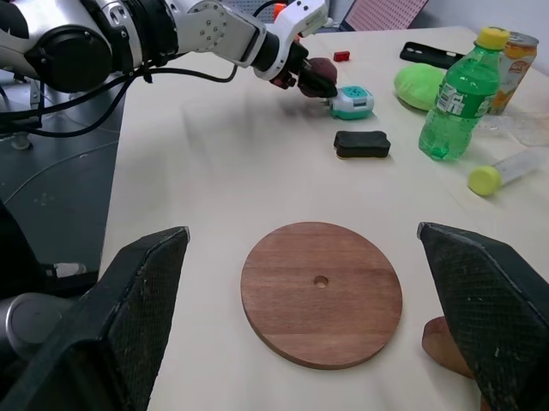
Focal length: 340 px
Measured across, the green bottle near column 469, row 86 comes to 2.4 inches.
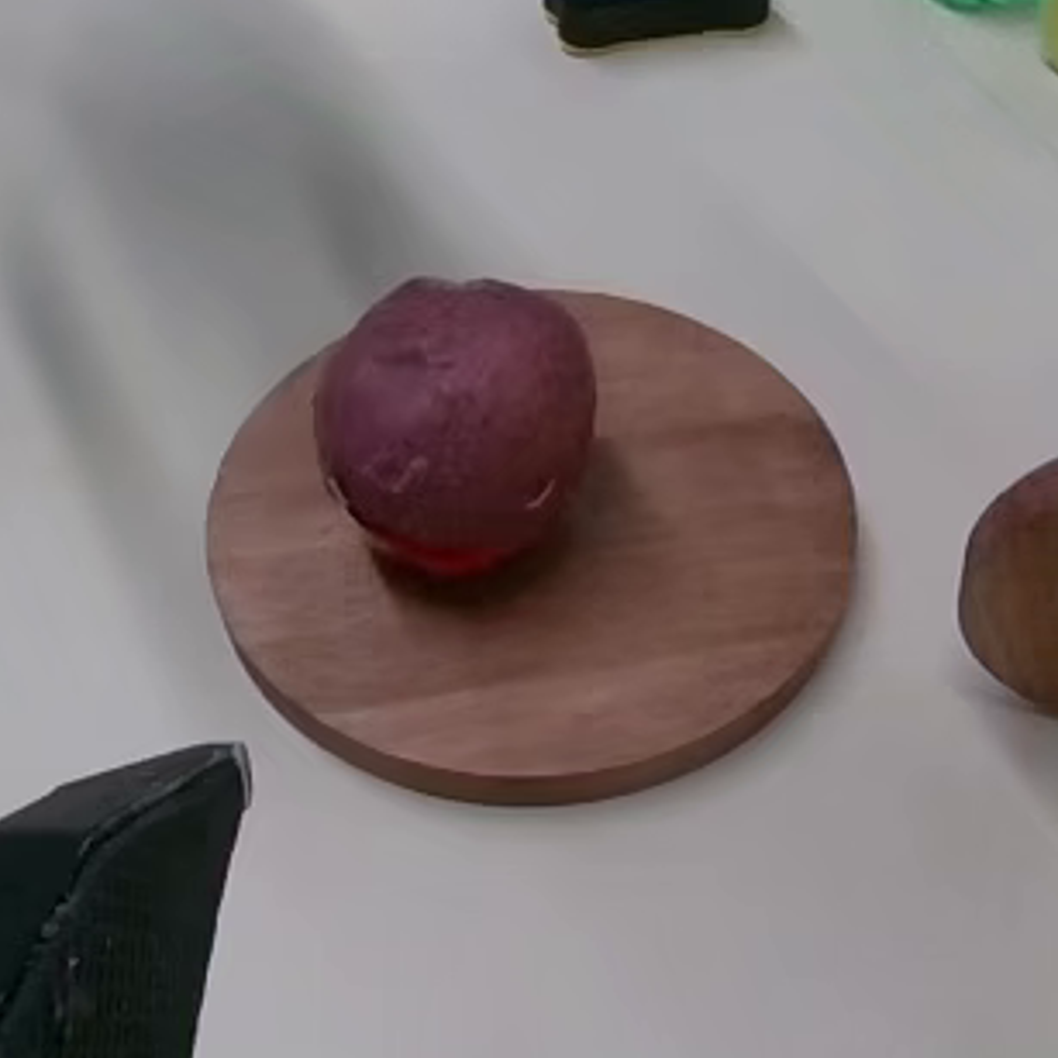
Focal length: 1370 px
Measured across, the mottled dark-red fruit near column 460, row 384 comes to 2.1 inches.
